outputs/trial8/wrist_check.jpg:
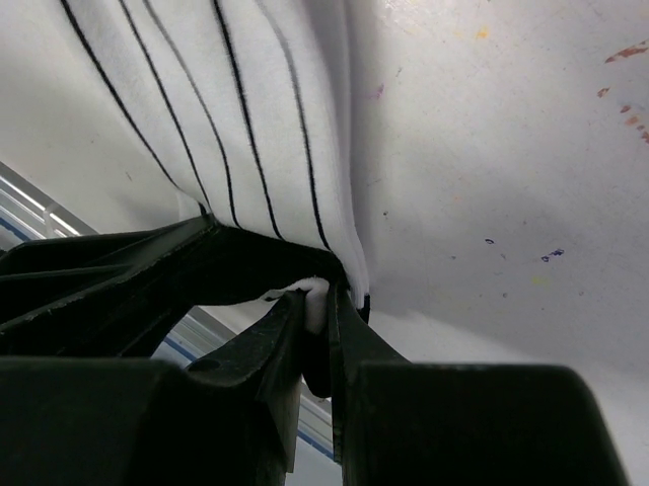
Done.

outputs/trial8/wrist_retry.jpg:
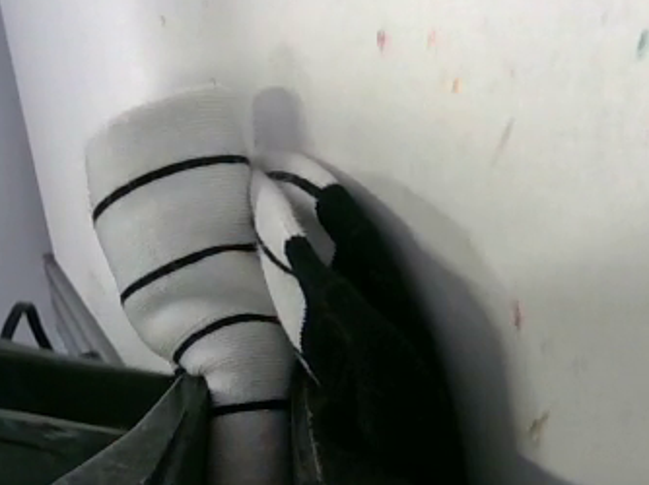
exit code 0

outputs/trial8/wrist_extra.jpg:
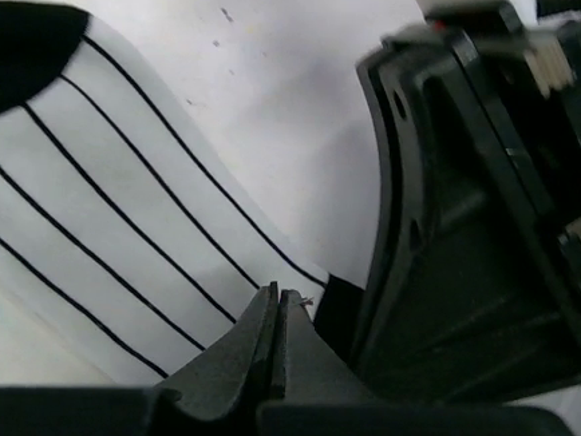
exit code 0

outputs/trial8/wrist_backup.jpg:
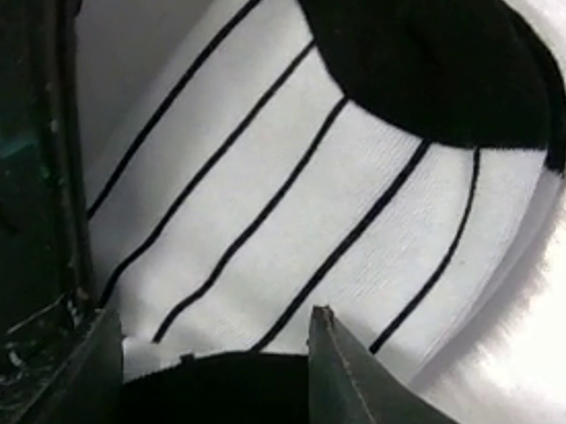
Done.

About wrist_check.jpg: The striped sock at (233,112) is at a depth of one hundred eight millimetres.
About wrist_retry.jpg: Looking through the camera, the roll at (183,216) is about one hundred thirty-three millimetres away.
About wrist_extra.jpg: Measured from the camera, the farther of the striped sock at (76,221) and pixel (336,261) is pixel (336,261).
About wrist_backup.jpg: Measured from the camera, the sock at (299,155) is one hundred sixty-seven millimetres away.
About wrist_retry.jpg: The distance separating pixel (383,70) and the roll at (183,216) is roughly forty-seven millimetres.
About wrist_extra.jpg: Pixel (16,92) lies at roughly one hundred seventy-two millimetres from the camera.
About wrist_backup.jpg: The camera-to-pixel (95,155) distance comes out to one hundred eighty-nine millimetres.
